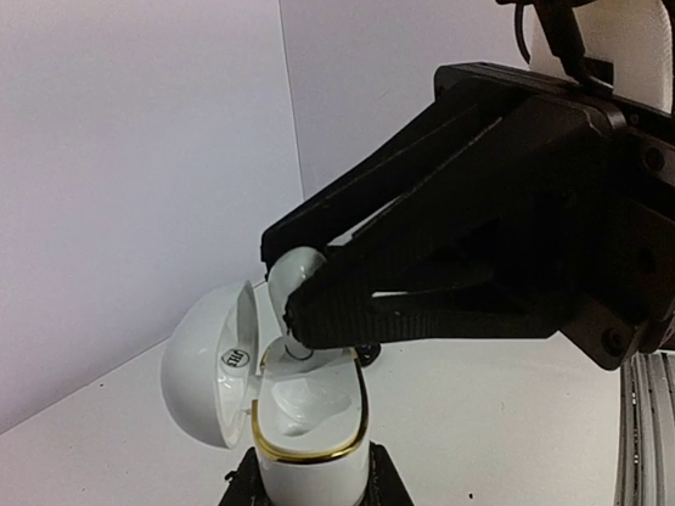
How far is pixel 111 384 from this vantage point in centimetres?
55.6

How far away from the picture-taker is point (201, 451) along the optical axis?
42.4cm

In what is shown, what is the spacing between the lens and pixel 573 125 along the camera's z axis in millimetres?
76

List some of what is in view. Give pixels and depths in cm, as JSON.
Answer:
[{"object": "white charging case", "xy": [305, 460], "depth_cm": 6.2}, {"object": "earbud", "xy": [296, 273], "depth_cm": 9.1}]

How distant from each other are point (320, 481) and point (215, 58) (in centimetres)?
82.4

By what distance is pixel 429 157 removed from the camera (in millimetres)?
100

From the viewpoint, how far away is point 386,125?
2.804 ft

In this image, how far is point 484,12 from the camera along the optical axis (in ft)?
2.176

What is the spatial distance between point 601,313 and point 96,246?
664 millimetres

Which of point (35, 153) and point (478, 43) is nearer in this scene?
point (35, 153)

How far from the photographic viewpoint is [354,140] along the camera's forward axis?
0.904 m

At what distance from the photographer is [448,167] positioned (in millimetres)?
85

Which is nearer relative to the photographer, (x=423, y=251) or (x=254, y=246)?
(x=423, y=251)

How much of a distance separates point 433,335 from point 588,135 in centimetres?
5.9

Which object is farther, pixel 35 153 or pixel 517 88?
pixel 35 153

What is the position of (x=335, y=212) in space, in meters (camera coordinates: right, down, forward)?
(-0.001, -0.010, 0.097)

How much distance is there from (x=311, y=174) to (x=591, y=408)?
0.786 m

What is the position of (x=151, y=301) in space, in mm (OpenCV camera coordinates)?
(-330, 86, 681)
